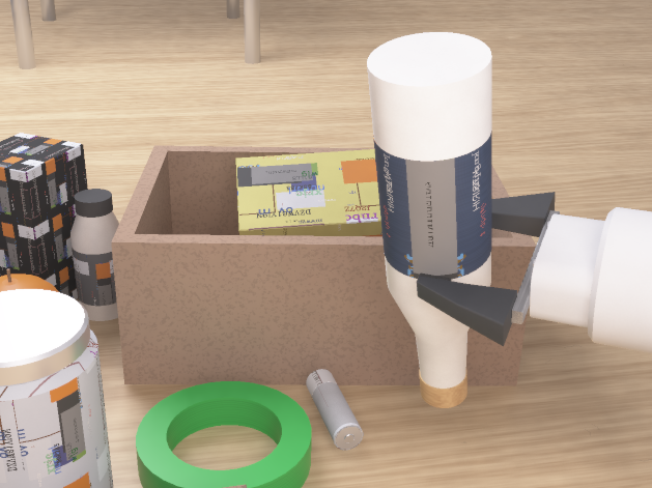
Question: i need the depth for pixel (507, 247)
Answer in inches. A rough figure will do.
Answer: 24 inches

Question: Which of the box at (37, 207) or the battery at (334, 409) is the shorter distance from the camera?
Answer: The battery

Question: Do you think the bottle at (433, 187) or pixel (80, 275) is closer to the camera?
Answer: The bottle at (433, 187)

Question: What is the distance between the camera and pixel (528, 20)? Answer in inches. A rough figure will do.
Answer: 76 inches

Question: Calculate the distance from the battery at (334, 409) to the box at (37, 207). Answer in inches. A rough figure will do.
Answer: 12 inches

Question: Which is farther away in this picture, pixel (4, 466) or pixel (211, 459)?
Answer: Pixel (211, 459)

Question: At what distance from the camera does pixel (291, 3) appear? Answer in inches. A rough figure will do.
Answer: 80 inches

